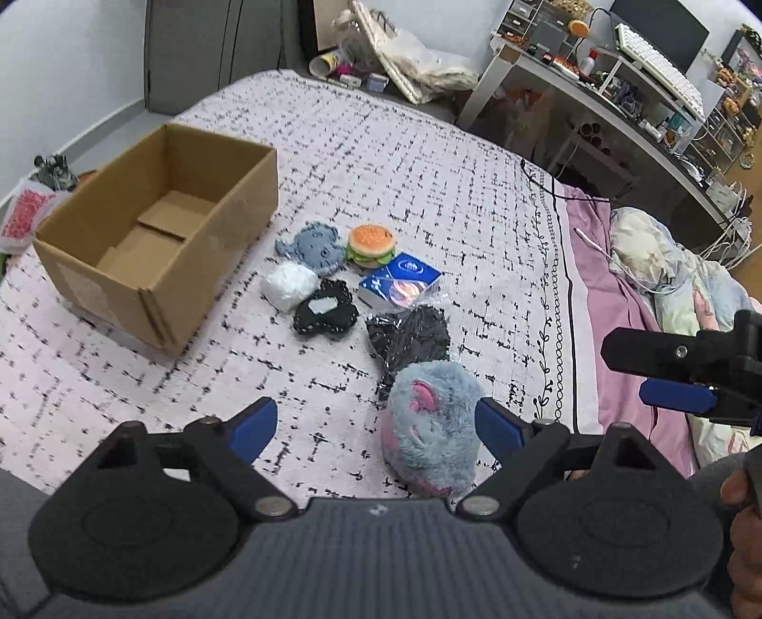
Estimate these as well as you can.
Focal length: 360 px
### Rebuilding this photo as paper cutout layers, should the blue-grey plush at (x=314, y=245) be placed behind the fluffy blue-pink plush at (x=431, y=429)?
Yes.

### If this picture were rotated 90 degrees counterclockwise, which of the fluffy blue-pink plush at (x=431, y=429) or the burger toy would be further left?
The burger toy.

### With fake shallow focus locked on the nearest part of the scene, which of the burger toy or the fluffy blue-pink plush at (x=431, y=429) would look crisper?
The fluffy blue-pink plush.

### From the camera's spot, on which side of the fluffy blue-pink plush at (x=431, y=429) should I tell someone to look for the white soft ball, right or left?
Left.

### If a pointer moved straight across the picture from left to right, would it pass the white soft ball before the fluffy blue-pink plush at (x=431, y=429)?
Yes.

